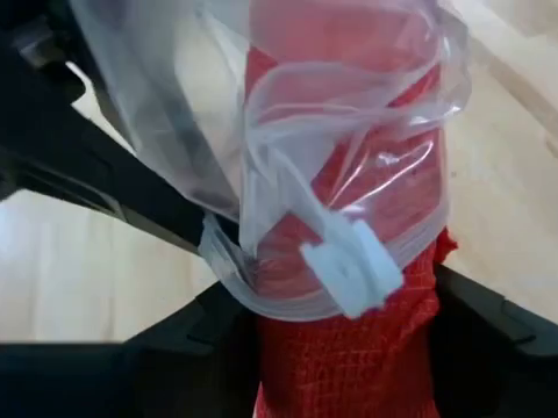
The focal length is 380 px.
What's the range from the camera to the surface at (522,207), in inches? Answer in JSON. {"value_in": 7.4}
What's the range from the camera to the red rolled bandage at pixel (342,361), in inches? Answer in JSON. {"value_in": 2.8}
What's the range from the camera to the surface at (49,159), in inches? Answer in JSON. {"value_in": 3.2}
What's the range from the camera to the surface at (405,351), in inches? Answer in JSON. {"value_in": 2.9}
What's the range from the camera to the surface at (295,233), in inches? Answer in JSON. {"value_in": 2.9}
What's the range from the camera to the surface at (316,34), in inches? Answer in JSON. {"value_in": 3.2}
